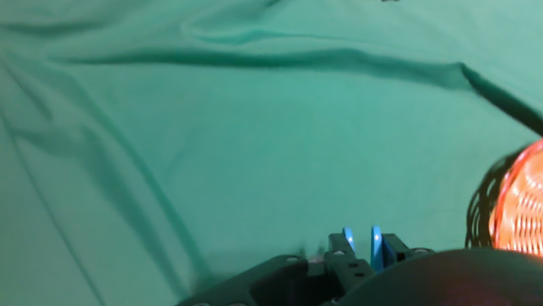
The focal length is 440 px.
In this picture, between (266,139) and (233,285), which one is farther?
(266,139)

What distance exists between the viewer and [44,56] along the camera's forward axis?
346 mm

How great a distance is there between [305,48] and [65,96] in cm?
18.2

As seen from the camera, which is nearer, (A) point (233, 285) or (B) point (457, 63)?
(A) point (233, 285)

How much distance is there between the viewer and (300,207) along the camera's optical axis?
1.110ft

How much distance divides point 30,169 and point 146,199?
87mm

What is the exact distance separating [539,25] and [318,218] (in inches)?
9.52

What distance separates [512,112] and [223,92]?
8.95 inches

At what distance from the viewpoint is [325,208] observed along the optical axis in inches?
13.33

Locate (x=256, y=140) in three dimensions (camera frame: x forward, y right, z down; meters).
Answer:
(0.345, -0.012, -0.010)

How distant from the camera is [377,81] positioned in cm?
35.0

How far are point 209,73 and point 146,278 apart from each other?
16.1 cm

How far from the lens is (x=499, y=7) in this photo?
14.14 inches

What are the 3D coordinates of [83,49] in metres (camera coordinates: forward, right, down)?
(0.350, -0.145, -0.080)

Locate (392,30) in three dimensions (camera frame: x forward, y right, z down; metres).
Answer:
(0.356, 0.099, -0.099)

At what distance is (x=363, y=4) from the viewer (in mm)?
360

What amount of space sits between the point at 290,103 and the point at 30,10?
0.207 metres

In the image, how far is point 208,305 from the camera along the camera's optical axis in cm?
11.2

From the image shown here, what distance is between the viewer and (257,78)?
351mm

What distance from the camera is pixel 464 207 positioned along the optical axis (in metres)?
0.339
